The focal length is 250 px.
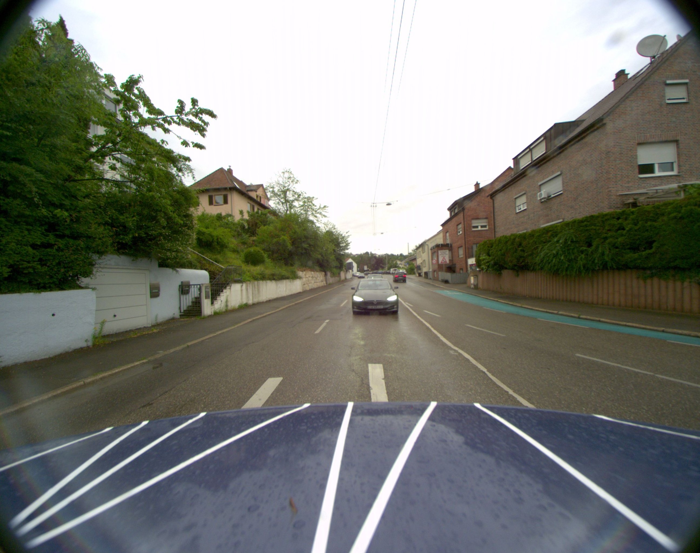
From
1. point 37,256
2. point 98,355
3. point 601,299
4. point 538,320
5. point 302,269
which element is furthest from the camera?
point 302,269

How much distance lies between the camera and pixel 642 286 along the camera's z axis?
957 cm

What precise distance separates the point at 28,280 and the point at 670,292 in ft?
61.8

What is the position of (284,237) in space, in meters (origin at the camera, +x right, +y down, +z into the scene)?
(-5.54, -3.44, 20.42)

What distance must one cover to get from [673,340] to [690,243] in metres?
4.29

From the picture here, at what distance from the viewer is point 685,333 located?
688 centimetres

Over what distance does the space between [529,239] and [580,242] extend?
2.67 m

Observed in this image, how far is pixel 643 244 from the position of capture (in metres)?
9.21

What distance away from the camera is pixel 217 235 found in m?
15.0

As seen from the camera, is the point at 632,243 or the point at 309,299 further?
the point at 309,299

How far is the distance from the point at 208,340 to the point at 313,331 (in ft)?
10.4

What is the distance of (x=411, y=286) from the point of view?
2757cm

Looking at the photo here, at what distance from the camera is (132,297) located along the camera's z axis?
8610 millimetres

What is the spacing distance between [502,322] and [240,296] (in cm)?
1247

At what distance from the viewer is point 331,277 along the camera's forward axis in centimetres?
4006

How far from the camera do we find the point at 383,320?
933 centimetres

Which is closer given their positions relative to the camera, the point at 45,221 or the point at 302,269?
the point at 45,221

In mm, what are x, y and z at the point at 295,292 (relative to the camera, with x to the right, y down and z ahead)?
(-5082, 1199, 22238)

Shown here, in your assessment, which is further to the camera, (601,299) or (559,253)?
(559,253)

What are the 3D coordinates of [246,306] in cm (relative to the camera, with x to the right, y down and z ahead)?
(-592, 155, 1388)

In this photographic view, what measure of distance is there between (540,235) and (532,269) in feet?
6.25

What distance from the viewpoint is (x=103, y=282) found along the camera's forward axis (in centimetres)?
771

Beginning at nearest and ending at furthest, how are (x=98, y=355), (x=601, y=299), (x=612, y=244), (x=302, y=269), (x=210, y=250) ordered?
(x=98, y=355) → (x=612, y=244) → (x=601, y=299) → (x=210, y=250) → (x=302, y=269)
